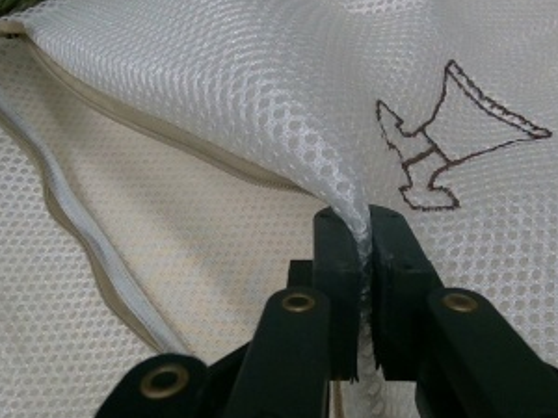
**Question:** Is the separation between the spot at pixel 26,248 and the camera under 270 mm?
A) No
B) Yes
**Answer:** B

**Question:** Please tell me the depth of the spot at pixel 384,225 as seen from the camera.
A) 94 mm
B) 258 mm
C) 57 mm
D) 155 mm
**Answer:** A

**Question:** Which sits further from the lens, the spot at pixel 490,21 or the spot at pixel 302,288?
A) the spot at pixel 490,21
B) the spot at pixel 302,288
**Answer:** A

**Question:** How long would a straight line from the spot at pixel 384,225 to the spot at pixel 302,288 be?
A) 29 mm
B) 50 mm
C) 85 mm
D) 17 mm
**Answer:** A

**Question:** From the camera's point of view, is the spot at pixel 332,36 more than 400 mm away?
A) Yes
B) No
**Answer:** B

